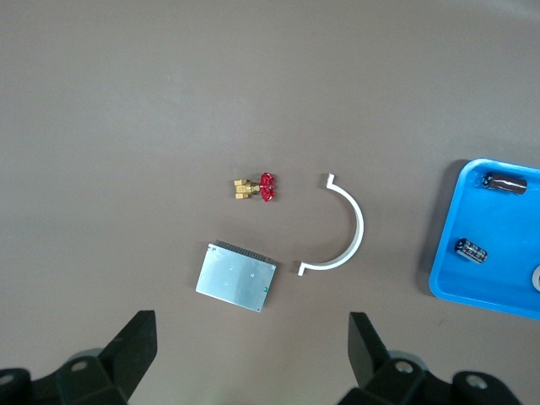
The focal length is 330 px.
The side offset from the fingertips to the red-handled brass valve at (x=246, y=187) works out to 37 mm left.
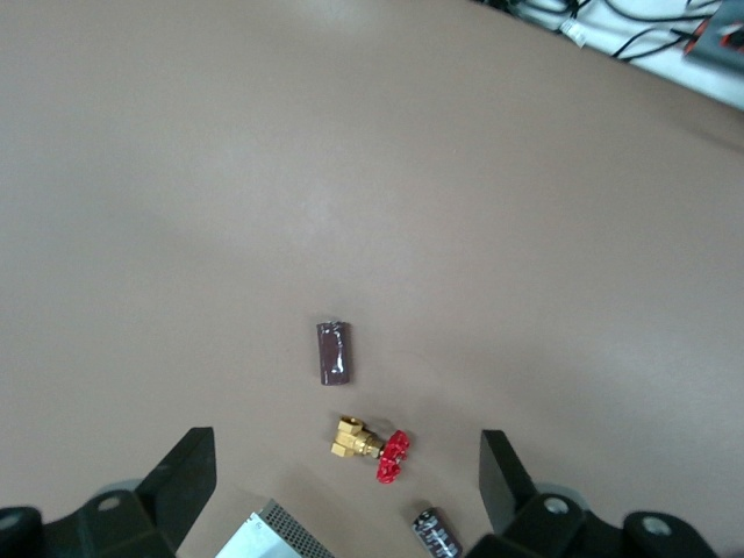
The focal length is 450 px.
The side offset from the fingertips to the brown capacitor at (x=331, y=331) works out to 34 mm left.
